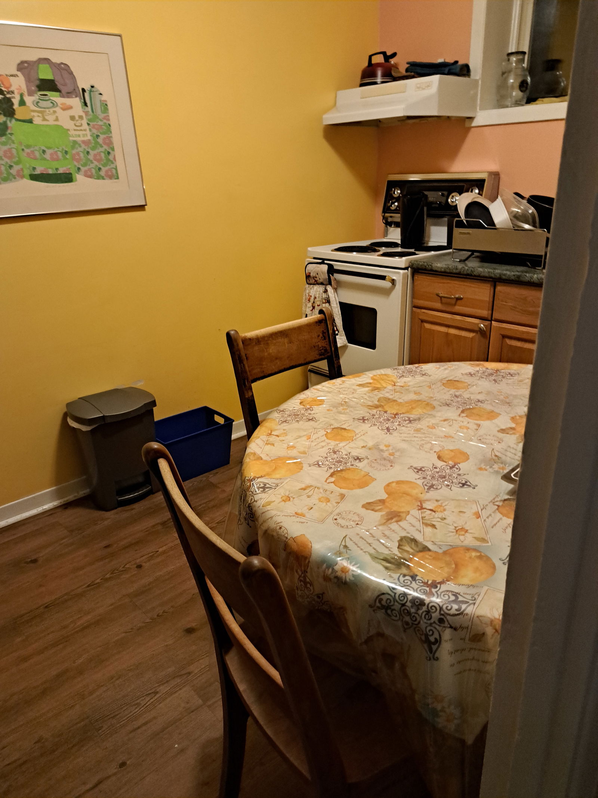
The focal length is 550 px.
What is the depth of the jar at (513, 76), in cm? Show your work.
Endpoints: (513, 51), (513, 106)
Real size ≈ 23.3 cm
Apparent size = 106 − 51 = 55 px
Distance = focal length × real size / apparent size = 550 × 23.3 / 55 = 233.0 cm
